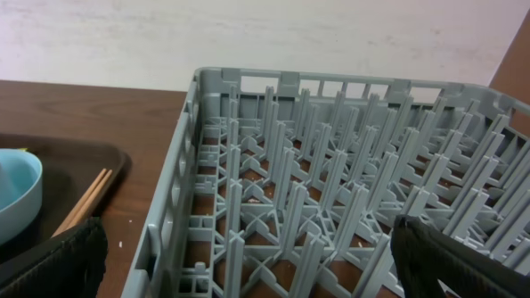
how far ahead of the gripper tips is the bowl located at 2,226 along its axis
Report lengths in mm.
approx. 125 mm

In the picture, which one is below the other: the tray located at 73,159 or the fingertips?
the fingertips

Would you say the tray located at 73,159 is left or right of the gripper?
left

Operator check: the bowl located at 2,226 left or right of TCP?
left

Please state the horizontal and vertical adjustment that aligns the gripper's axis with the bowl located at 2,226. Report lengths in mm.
left 214 mm and down 107 mm

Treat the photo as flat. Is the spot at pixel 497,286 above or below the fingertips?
below

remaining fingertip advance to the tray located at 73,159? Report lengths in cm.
approx. 26.3 cm

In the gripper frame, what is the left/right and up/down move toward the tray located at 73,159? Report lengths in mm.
left 228 mm and down 116 mm

